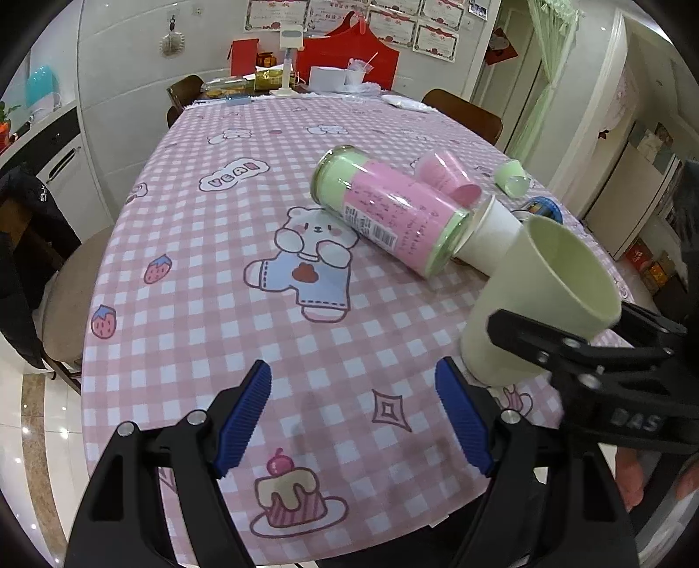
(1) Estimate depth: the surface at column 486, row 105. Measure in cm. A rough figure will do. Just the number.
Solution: 175
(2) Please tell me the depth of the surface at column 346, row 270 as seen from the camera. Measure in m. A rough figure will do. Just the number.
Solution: 0.22
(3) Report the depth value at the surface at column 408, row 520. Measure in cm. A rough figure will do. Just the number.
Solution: 11
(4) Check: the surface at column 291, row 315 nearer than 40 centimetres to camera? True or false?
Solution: True
